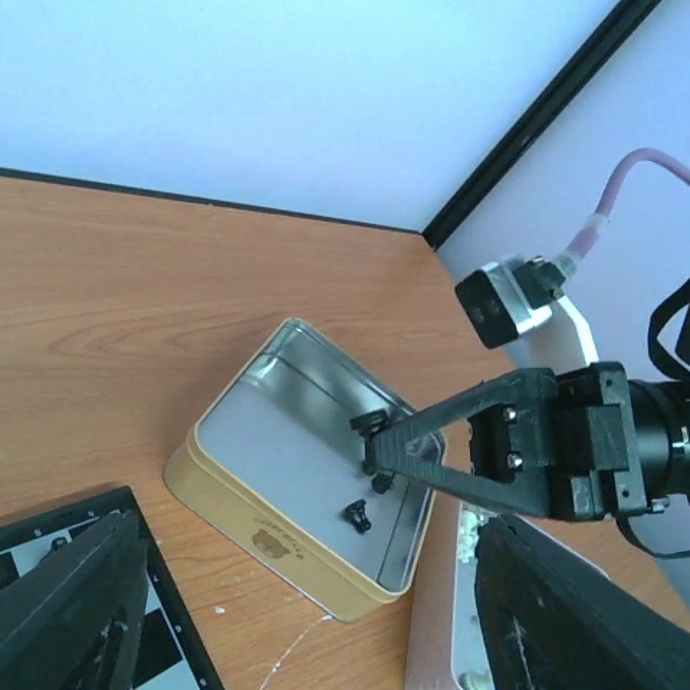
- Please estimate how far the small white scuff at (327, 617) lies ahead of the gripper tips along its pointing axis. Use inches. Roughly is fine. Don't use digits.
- eight inches
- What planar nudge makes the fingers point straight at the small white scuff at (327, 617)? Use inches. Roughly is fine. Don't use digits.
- right: zero inches, down: ten inches
